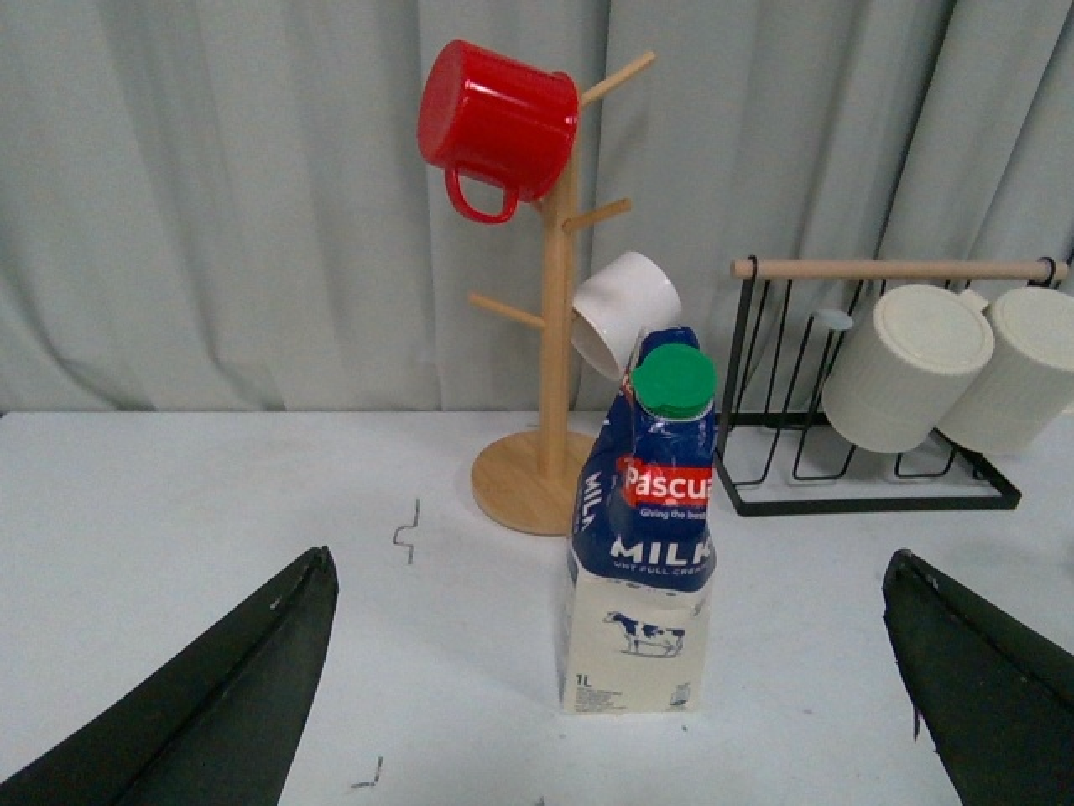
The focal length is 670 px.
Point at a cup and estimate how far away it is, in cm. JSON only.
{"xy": [497, 118], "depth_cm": 34.9}
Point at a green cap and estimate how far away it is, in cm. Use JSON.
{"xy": [673, 382], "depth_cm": 26.1}
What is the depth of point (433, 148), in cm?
36.3
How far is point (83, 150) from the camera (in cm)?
45.6
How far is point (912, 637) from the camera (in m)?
0.092
